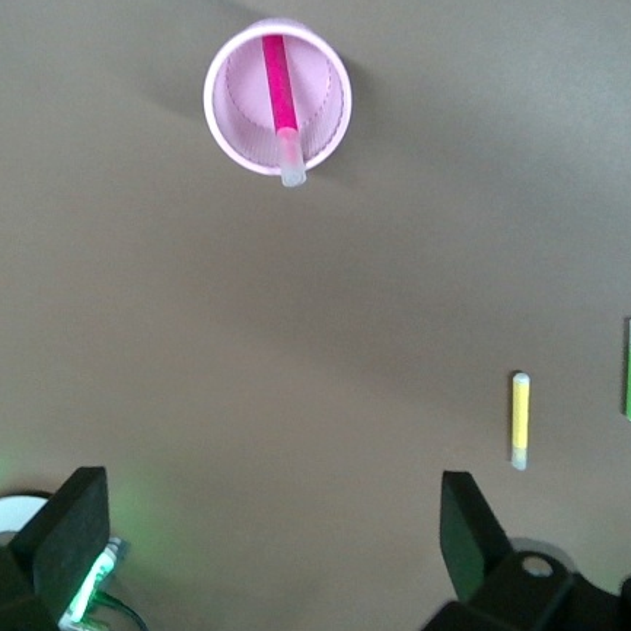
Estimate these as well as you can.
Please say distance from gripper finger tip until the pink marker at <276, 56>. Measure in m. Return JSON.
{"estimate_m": 0.313}
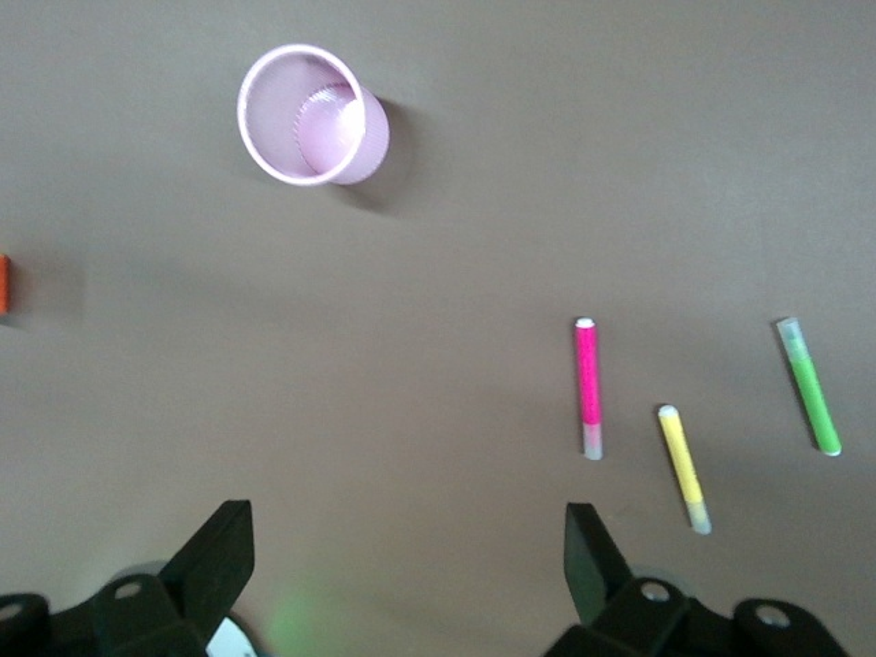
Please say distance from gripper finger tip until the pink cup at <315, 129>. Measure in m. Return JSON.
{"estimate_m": 0.378}
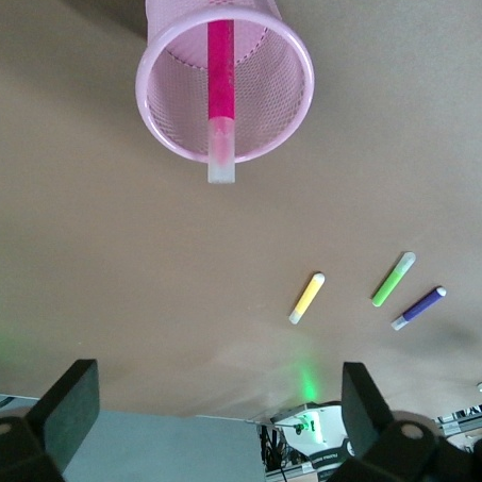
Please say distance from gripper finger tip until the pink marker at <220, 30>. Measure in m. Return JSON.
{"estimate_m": 0.182}
